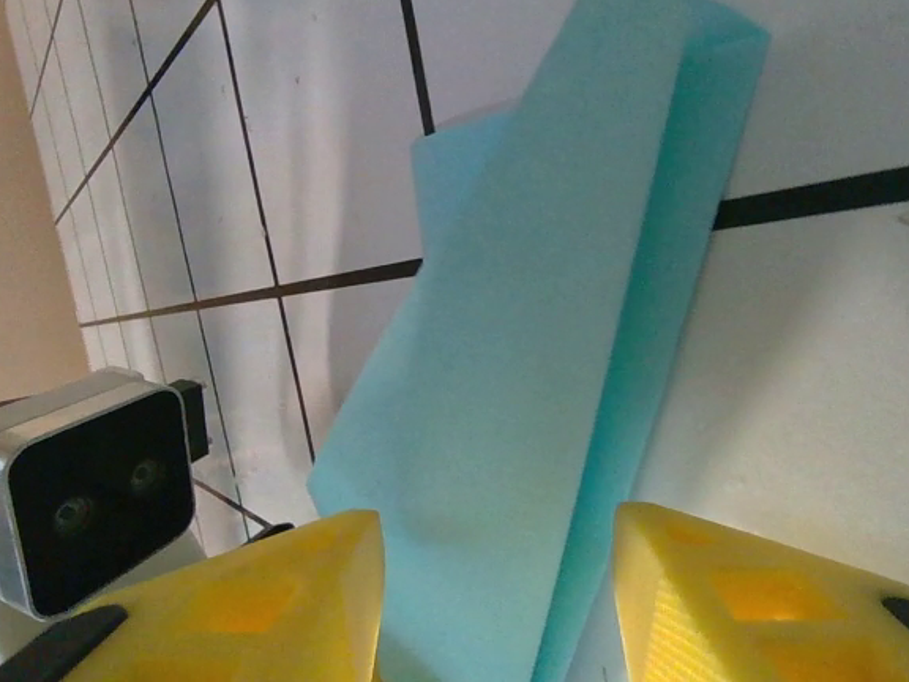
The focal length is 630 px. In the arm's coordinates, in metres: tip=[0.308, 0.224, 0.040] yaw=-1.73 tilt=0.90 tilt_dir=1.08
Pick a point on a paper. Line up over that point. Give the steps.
Paper: at (561, 335)
Where the gripper would land: (595, 489)
Offset right in the image ≈ -0.006 m
Offset up in the image ≈ 0.026 m
Image right, in the arm's axes = (cos(yaw), sin(yaw)) = (cos(-1.73), sin(-1.73)) = (-0.159, -0.987)
Image up, in the arm's axes = (-sin(yaw), cos(yaw)) = (0.987, -0.159)
Move = offset right × image right + offset up × image up = -0.006 × (-0.159, -0.987) + 0.026 × (0.987, -0.159) = (0.027, 0.002) m
Target = tip + move = (0.308, 0.224) + (0.027, 0.002) = (0.335, 0.226) m
Distance to move = √(0.027² + 0.002²) = 0.027 m
Lined up to begin with (within 0.02 m)? 0.027 ≥ 0.02, so no
